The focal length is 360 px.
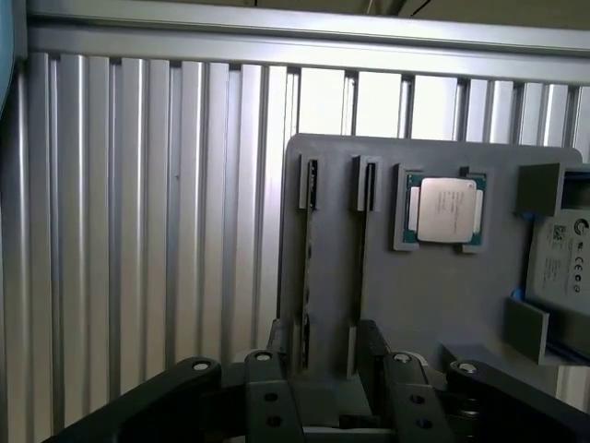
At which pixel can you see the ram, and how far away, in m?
(308, 258), 0.246 m

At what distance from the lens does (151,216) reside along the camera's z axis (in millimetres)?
254

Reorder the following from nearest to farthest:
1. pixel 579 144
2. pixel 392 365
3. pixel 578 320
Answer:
1. pixel 392 365
2. pixel 578 320
3. pixel 579 144

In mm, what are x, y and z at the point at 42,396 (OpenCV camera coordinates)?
(-181, 123, 259)

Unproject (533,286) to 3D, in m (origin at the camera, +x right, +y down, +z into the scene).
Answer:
(0.163, 0.042, 0.245)

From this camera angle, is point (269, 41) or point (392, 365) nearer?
point (392, 365)

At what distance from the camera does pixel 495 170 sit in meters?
0.251

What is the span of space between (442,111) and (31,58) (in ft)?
0.928

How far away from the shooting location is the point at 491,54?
258mm

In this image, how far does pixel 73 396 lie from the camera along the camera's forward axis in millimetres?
260

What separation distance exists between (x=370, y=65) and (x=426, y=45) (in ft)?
0.143

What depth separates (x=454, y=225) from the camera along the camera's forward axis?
0.239 m

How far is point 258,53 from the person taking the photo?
247 mm

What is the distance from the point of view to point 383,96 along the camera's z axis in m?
0.252

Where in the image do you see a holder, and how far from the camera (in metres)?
(415, 305), 0.257 metres

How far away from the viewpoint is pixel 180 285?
10.14 inches

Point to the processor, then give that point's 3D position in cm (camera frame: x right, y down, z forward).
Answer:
(446, 209), at (10.0, -1.0, 23.8)

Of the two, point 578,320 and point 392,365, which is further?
point 578,320

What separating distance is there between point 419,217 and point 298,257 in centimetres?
8.6

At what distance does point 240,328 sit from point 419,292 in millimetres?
131
